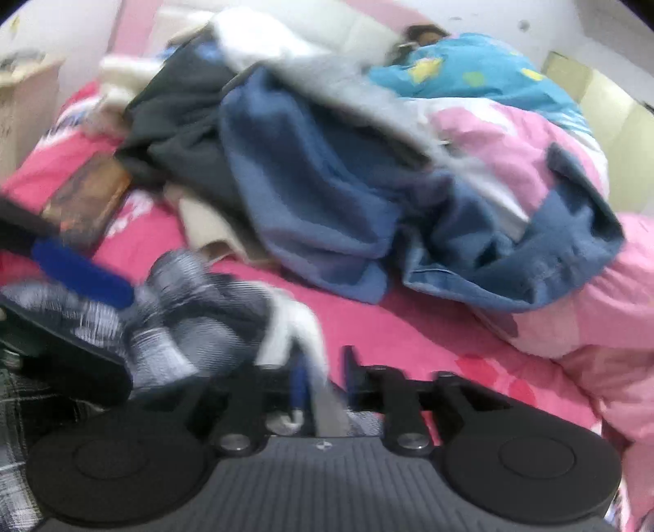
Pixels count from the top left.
Q: Could you work out the distance between the person at (425, 34) and the surface at (207, 74) in mm?
A: 891
Q: I want the depth gap: how far behind the plaid garment at (196, 303) is the pink quilt at (572, 307) in mm?
A: 96
Q: Which has the larger distance to the camera, the surface at (207, 74) or the person at (425, 34)?
A: person at (425, 34)
Q: Compute the depth of the surface at (78, 147) in camera coordinates. Use mm.
A: 249
